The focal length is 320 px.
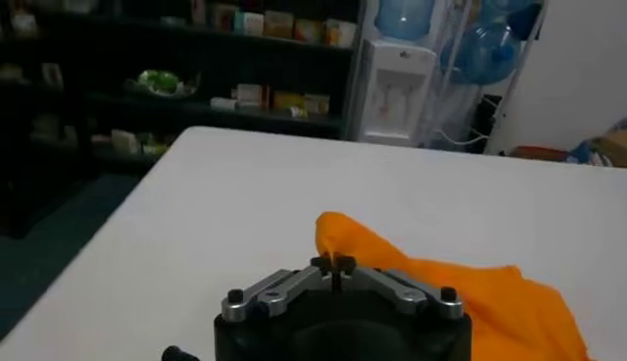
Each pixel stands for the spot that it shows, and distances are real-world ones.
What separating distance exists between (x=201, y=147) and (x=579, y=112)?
7.800 ft

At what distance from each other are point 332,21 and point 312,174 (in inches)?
52.44

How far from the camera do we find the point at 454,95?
1.948 m

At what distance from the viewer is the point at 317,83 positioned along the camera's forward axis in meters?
1.882

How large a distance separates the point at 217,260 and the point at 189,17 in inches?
70.35

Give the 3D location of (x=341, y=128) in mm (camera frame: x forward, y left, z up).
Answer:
(1732, -134, 292)

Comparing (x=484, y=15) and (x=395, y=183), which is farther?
(x=484, y=15)

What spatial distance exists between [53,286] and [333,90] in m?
1.771

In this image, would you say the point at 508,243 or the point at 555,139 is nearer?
the point at 508,243

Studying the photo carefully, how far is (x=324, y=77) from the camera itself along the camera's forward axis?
1.869 m

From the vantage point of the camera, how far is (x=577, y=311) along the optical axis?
329 mm

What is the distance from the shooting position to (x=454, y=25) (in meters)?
1.638

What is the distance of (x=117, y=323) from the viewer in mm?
262

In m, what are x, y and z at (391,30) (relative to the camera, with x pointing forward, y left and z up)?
(1.514, -0.354, 0.719)

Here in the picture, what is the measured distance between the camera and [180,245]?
1.140ft

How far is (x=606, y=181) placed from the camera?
0.627 metres

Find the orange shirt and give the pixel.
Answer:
(460, 295)

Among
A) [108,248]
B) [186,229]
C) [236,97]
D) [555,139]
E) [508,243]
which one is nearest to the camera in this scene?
[108,248]
